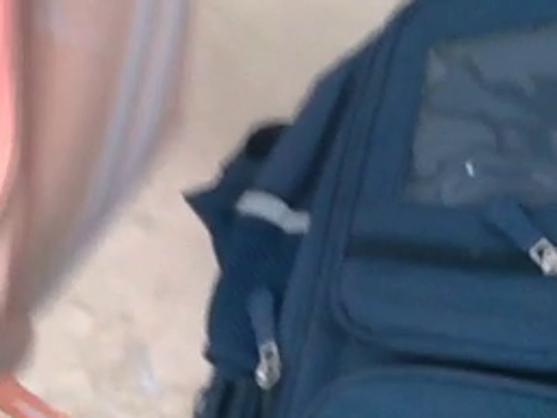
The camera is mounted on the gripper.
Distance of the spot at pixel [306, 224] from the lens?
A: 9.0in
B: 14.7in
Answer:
B
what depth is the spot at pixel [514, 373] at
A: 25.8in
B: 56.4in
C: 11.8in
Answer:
C
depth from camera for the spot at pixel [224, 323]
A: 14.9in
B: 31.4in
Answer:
A
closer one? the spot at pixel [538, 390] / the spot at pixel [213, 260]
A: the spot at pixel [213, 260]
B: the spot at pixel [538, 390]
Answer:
B
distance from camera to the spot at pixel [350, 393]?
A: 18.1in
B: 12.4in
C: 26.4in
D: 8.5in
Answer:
B
